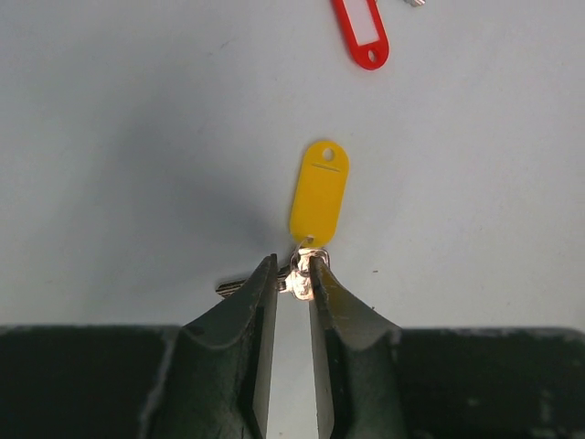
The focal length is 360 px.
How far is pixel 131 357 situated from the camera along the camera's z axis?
3.3 cm

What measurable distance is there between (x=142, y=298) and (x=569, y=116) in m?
0.276

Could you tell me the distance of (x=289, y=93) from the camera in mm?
161

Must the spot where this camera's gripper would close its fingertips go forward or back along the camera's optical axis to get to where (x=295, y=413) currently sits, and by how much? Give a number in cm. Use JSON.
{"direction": "forward", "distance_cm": 2.7}

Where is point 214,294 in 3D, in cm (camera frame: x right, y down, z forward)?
(-3.5, 3.1, 15.6)

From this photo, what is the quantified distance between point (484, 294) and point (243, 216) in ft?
0.521

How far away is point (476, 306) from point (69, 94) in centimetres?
23.3

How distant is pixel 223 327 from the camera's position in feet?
0.255

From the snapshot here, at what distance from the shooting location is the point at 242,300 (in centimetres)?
9.7

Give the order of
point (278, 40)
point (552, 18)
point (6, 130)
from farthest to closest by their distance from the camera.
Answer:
1. point (552, 18)
2. point (278, 40)
3. point (6, 130)

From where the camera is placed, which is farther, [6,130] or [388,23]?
[388,23]

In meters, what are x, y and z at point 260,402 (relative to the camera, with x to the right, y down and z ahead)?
(-0.010, 0.053, 0.105)

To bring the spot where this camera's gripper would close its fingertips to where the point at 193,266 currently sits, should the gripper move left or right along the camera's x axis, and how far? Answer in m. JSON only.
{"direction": "left", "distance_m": 0.042}

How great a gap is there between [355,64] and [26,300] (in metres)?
0.171

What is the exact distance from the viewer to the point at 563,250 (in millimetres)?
242

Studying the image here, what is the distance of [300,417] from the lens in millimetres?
177

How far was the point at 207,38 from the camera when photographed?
0.146 metres

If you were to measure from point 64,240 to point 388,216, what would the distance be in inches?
5.74

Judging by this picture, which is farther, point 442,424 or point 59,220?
point 59,220

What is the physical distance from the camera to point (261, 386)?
104 mm

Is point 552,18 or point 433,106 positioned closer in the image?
point 433,106

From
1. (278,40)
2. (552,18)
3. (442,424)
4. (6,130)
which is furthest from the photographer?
(552,18)

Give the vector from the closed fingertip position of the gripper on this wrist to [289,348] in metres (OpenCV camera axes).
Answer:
(-0.001, 0.043, 0.022)

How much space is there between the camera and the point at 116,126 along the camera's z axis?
0.136 metres

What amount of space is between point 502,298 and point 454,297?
0.132ft

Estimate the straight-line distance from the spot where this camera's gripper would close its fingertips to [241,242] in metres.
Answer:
0.025

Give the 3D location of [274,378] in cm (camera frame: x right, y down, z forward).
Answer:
(-1.0, 7.5, 17.0)
